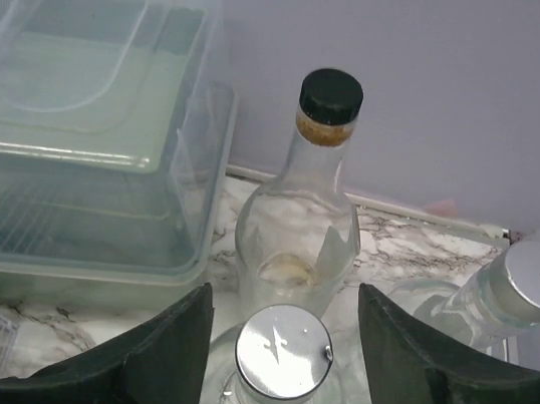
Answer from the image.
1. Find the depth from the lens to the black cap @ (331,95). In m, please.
0.174
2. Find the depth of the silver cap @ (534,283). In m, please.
0.154
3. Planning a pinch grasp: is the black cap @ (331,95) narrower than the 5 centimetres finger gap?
yes
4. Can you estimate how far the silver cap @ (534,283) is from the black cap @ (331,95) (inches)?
4.5
